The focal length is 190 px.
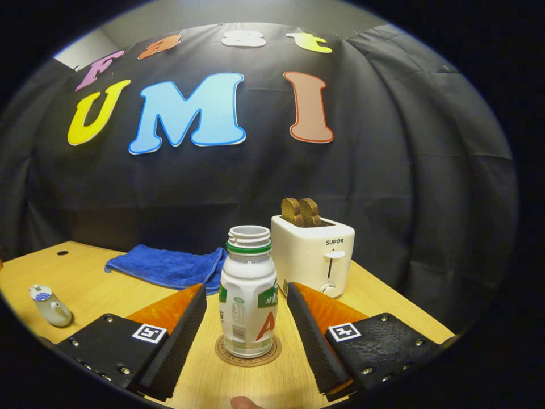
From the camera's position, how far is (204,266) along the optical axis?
0.381 m

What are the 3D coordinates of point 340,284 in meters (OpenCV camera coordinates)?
(0.131, 0.163, 0.287)

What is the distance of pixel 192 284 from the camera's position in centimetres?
31.7

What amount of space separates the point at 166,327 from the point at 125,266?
0.401m

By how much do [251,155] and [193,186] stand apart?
0.180 m

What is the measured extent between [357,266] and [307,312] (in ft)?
1.463

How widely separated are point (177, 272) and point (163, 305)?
12.17 inches

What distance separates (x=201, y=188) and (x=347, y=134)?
0.490 metres

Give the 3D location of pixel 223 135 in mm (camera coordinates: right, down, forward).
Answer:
(-124, -211, 438)

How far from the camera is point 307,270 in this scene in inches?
10.59

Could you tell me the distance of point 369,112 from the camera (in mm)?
490

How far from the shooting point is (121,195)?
403mm

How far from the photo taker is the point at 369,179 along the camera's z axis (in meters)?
0.515

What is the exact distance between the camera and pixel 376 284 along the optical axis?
341 mm

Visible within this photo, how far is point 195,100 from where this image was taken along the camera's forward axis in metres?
0.408

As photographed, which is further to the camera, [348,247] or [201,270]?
[201,270]

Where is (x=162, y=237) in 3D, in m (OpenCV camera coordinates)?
(-0.321, 0.110, 0.451)

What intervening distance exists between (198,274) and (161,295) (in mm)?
104

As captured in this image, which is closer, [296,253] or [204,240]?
[296,253]

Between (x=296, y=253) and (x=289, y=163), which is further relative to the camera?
(x=289, y=163)

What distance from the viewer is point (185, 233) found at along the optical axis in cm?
46.1
